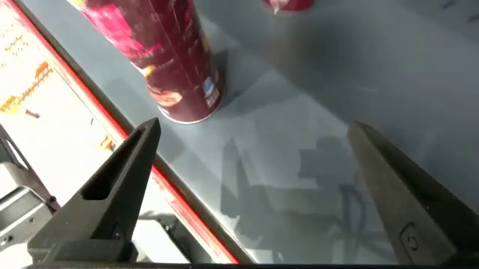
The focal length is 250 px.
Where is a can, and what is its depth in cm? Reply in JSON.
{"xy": [150, 28], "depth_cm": 12.7}
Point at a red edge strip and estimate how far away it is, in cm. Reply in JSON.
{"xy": [185, 212], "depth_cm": 21.8}
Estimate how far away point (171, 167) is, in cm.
23.2
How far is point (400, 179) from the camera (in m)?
0.084
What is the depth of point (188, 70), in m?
0.173
